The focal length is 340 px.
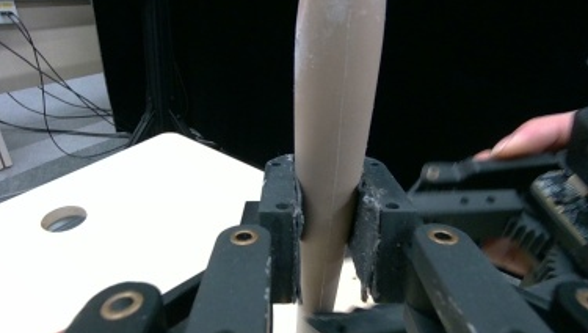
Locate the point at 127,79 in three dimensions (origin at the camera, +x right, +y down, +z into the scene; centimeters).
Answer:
(-67.2, -35.2, 136.5)

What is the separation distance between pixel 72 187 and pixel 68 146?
1407mm

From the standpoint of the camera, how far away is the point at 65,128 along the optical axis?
5.821ft

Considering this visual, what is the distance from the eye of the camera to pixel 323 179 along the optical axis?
0.089 m

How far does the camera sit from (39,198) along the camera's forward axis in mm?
446

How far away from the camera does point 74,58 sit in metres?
1.499

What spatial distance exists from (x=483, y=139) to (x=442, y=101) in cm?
15.5

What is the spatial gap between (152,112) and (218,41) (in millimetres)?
418

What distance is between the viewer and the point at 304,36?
0.073 meters

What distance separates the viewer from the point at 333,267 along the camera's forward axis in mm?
110

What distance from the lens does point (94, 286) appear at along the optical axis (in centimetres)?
35.0

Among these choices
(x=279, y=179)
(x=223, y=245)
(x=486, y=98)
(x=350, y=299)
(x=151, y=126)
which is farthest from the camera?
(x=151, y=126)

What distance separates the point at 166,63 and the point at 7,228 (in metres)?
1.071

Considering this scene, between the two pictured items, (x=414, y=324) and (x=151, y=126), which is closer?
(x=414, y=324)

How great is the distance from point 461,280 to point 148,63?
1.446 m

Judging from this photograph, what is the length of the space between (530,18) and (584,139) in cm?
87.2

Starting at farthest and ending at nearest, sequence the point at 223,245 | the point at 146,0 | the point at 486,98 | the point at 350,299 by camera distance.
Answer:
1. the point at 146,0
2. the point at 486,98
3. the point at 350,299
4. the point at 223,245

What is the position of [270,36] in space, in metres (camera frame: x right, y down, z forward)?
(-0.080, -0.442, 1.151)

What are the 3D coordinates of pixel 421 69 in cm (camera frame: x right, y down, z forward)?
(36.4, -27.7, 96.8)

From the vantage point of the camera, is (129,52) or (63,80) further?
(63,80)

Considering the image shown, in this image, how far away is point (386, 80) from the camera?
3.383 ft

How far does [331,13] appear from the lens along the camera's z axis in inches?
2.68

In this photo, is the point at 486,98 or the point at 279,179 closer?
the point at 279,179
